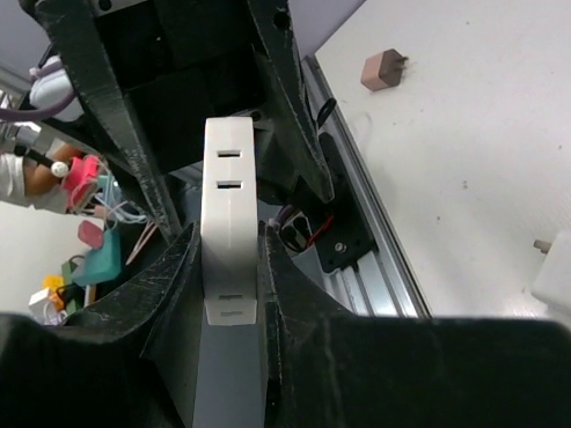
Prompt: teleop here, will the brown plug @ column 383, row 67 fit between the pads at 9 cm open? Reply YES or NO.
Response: YES

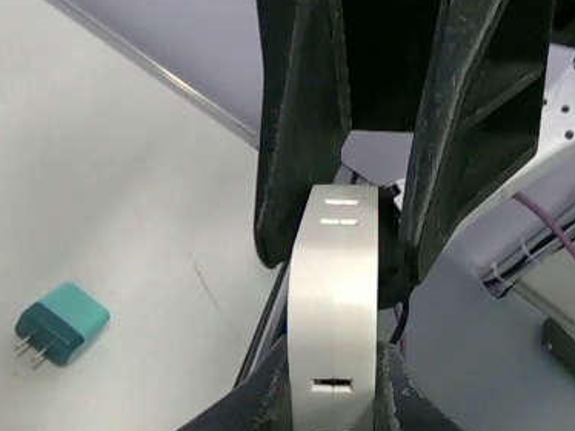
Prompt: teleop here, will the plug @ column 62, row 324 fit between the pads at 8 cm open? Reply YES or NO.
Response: YES

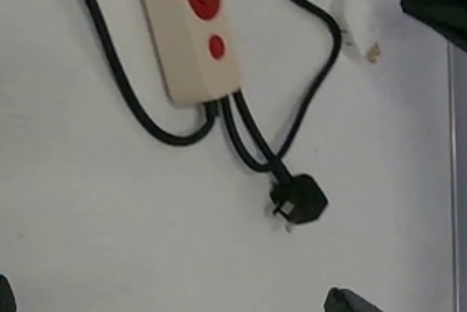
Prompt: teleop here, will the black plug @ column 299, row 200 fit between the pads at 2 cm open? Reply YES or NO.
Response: NO

